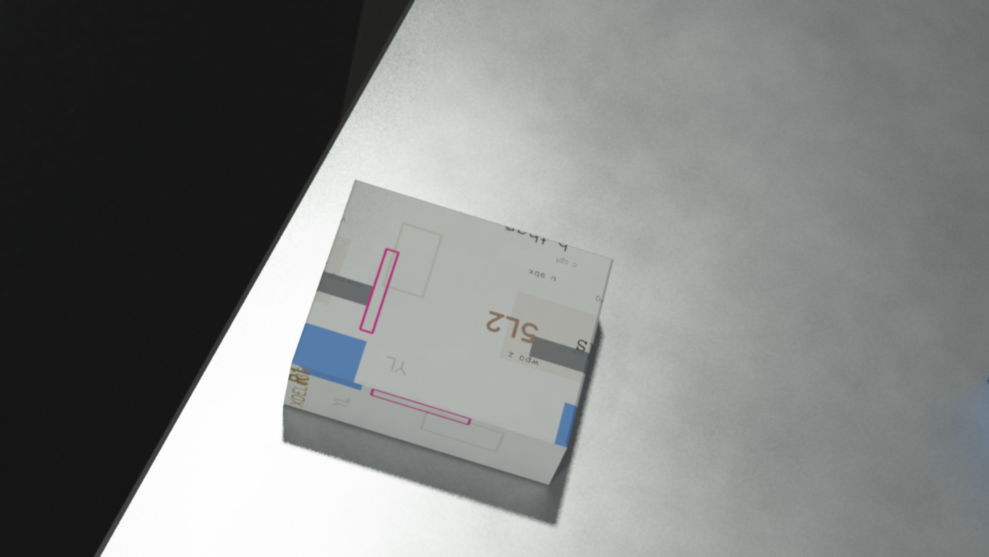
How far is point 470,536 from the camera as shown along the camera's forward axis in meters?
0.560

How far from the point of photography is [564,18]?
2.189 feet

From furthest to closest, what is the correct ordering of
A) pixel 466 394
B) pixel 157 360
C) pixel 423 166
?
pixel 157 360, pixel 423 166, pixel 466 394

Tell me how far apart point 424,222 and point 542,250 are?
3.7cm

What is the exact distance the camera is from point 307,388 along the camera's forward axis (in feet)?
1.833

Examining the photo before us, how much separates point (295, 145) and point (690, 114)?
0.576 meters

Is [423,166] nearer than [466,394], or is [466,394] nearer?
[466,394]

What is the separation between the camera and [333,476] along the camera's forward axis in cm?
56.2

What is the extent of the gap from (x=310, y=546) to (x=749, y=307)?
166mm

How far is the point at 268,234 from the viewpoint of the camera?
48.79 inches

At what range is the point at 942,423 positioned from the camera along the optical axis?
61.0 cm

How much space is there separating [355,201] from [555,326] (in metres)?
0.071

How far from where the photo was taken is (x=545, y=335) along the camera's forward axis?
568 mm

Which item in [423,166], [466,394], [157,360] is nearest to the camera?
[466,394]

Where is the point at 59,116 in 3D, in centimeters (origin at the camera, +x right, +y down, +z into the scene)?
(-15.9, -5.9, 70.5)

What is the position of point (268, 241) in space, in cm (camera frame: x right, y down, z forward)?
(-14.7, -2.4, 125.1)

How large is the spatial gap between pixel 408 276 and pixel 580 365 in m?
0.057

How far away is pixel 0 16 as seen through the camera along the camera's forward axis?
23.67 inches

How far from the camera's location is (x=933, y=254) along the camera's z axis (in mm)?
644

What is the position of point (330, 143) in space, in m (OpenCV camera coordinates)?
(-0.053, -0.044, 0.624)

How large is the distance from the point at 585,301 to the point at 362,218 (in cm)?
7.2
